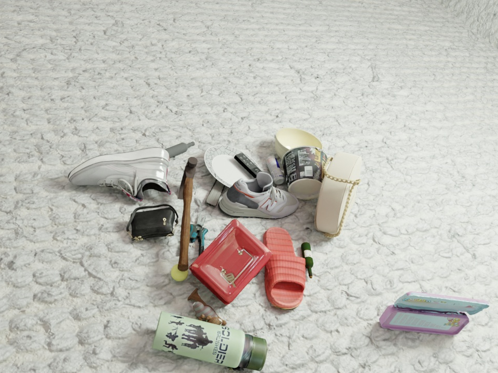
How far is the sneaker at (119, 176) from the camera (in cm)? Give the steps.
Edges: (68, 180), (168, 164)
Physical span across the line of sight ≈ 26.0 cm
Span in pixels = √((168 − 68)² + (180 − 164)²) = 101 px
Focal length ≈ 480 px
Depth = focal length × physical span ÷ span in pixels = 480 × 26.0 ÷ 101 = 123.6 cm
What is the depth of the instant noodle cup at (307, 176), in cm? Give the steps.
Edges: (304, 146), (304, 199)
Physical span across the line of sight ≈ 15.5 cm
Span in pixels = 199 − 146 = 53 px
Depth = focal length × physical span ÷ span in pixels = 480 × 15.5 ÷ 53 = 140.4 cm
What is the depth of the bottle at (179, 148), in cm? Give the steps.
Edges: (168, 153), (194, 143)
Physical span across the line of sight ≈ 8.2 cm
Span in pixels = √((194 − 168)² + (153 − 143)²) = 28 px
Depth = focal length × physical span ÷ span in pixels = 480 × 8.2 ÷ 28 = 140.6 cm
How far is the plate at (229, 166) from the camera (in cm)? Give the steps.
Edges: (211, 146), (248, 179)
Physical span across the line of sight ≈ 14.5 cm
Span in pixels = √((248 − 211)² + (179 − 146)²) = 50 px
Depth = focal length × physical span ÷ span in pixels = 480 × 14.5 ÷ 50 = 139.2 cm
